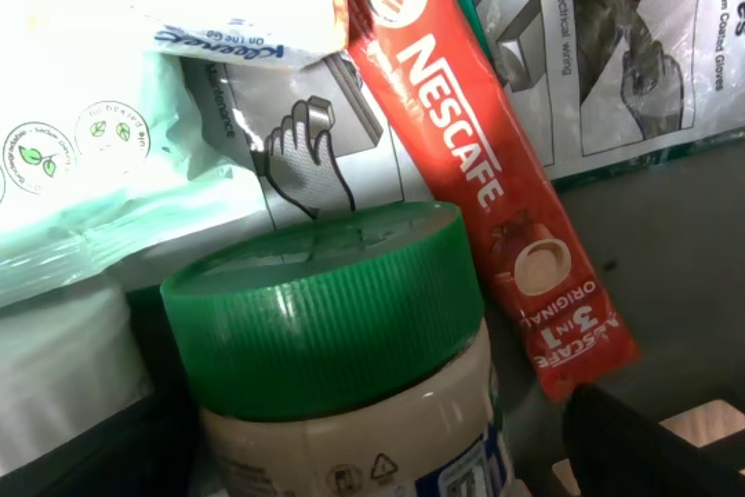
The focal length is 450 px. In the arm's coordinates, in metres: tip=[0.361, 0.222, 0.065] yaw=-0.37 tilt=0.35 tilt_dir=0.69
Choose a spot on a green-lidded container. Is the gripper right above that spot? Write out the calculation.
Green-lidded container: pixel (327, 311)
Going straight down, the gripper lands at: (376, 407)
Error right in the image ≈ -0.011 m
Error up in the image ≈ 0.027 m
Image right, in the arm's axes = (cos(yaw), sin(yaw)) = (cos(-0.37), sin(-0.37)) = (0.932, -0.362)
Image up, in the arm's axes = (-sin(yaw), cos(yaw)) = (0.362, 0.932)
Move = error right · image right + error up · image up = -0.011 · (0.932, -0.362) + 0.027 · (0.362, 0.932) = (0.000, 0.029) m
New position = tip + move = (0.361, 0.222) + (0.000, 0.029) = (0.361, 0.251) m
Distance to move = √(0.000² + 0.029²) = 0.029 m
Lined up (within 0.02 m)? 0.029 ≥ 0.02, so no
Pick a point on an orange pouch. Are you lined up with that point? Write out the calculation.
Orange pouch: pixel (428, 75)
Going straight down, the gripper lands at: (376, 407)
Error right in the image ≈ 0.017 m
Error up in the image ≈ 0.073 m
Image right, in the arm's axes = (cos(yaw), sin(yaw)) = (cos(-0.37), sin(-0.37)) = (0.932, -0.362)
Image up, in the arm's axes = (-sin(yaw), cos(yaw)) = (0.362, 0.932)
Move = error right · image right + error up · image up = 0.017 · (0.932, -0.362) + 0.073 · (0.362, 0.932) = (0.042, 0.062) m
New position = tip + move = (0.361, 0.222) + (0.042, 0.062) = (0.403, 0.284) m
Distance to move = √(0.042² + 0.062²) = 0.075 m
Lined up (within 0.02 m)? 0.075 ≥ 0.02, so no
